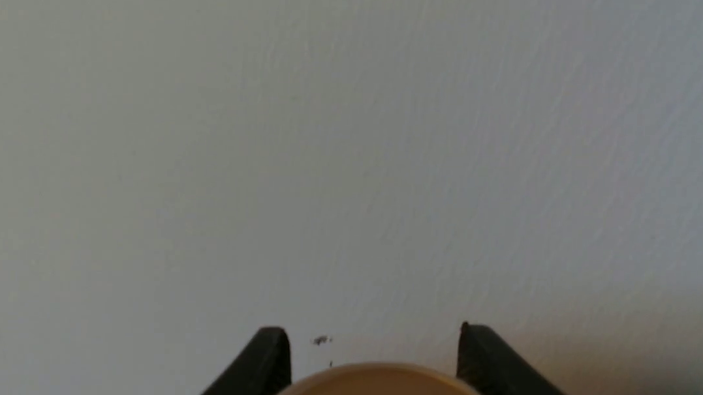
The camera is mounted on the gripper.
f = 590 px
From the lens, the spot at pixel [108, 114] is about 17 cm away.
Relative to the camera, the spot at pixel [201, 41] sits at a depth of 15 cm.
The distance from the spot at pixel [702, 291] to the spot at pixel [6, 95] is 19 cm.
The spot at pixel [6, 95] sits 18 cm from the camera.
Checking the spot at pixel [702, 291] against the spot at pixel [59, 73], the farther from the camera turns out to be the spot at pixel [59, 73].
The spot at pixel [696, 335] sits 13 cm from the camera.
